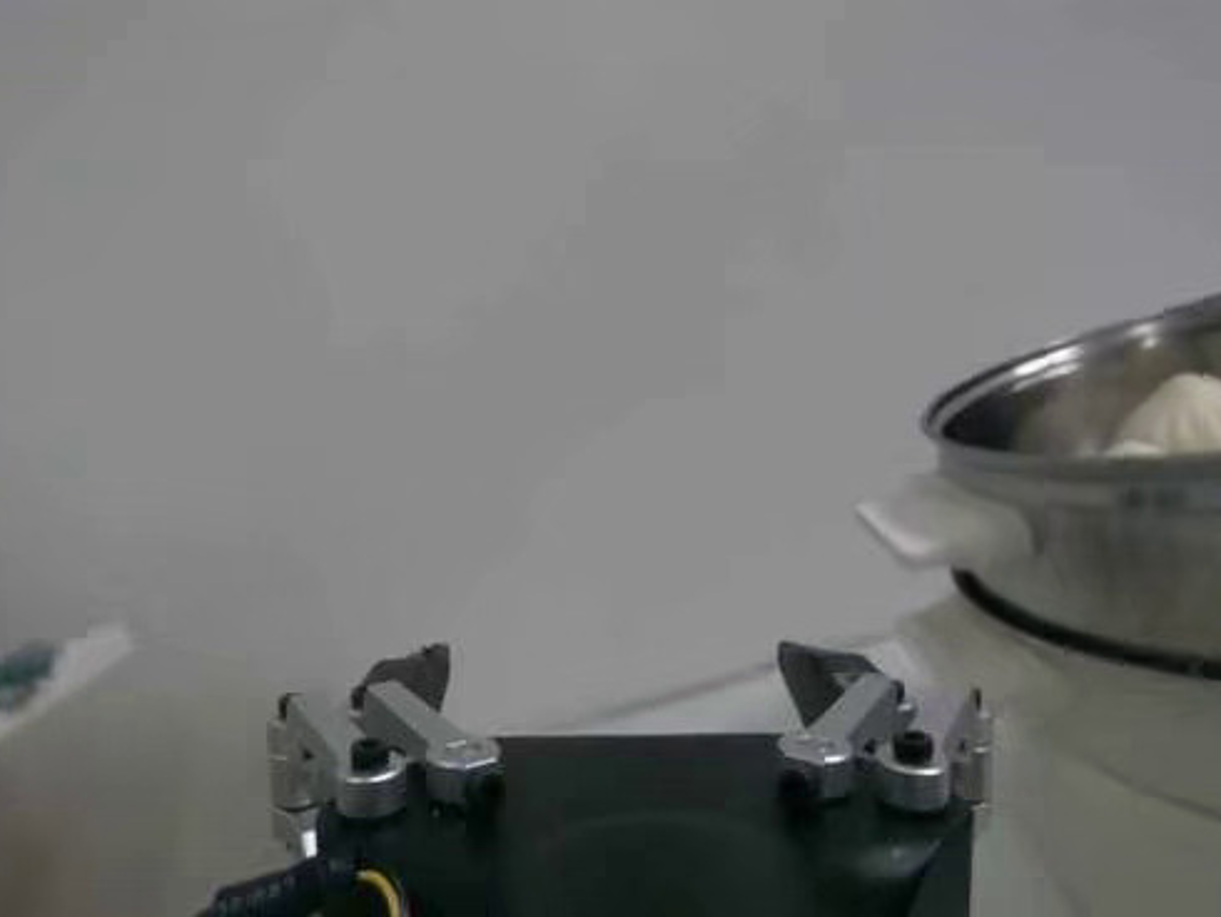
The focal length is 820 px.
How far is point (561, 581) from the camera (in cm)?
65.0
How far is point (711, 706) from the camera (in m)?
0.633
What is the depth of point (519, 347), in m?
0.617
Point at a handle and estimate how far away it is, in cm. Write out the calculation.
Location: (940, 527)
Edge pixels: (863, 522), (1025, 522)
Span in the image = 1025 - 863 = 162 px
Actual span ≈ 6.5 cm
Depth = focal length × actual span / span in the image = 820 × 6.5 / 162 = 32.9 cm
